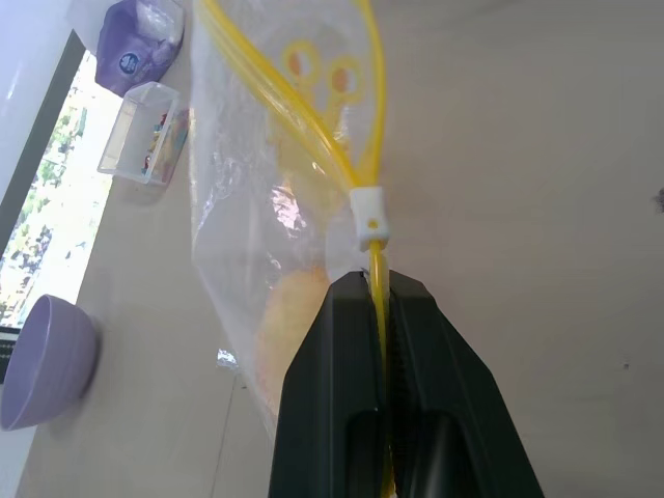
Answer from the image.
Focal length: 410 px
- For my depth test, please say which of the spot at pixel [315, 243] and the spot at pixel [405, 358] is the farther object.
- the spot at pixel [315, 243]
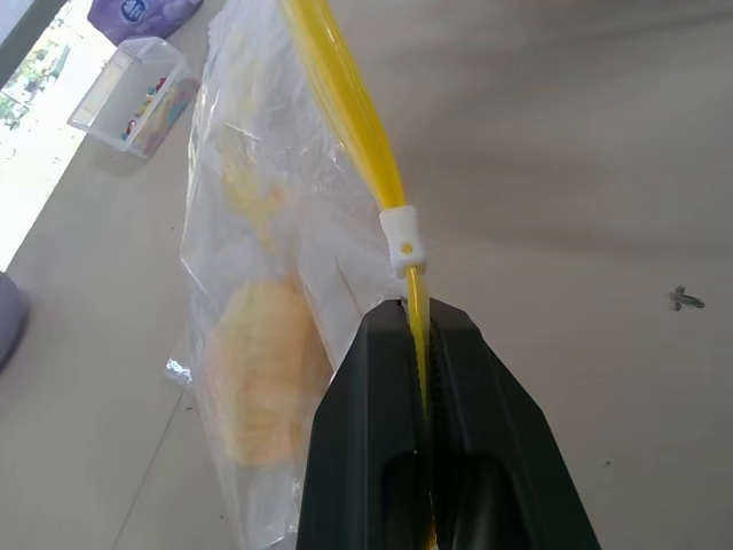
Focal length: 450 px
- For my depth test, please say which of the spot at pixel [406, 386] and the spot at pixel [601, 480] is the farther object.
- the spot at pixel [601, 480]
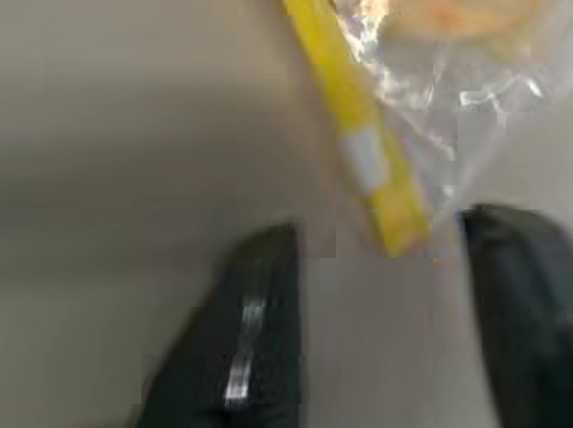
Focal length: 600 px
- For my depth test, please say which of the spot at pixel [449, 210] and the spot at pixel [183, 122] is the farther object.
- the spot at pixel [449, 210]
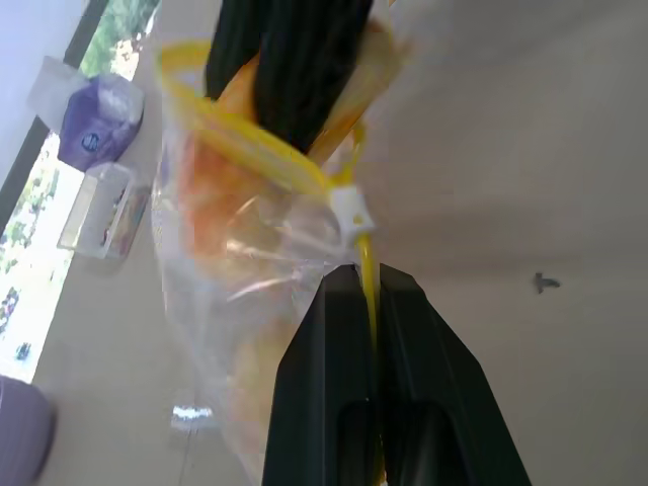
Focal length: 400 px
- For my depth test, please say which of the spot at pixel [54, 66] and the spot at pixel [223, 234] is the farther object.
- the spot at pixel [54, 66]
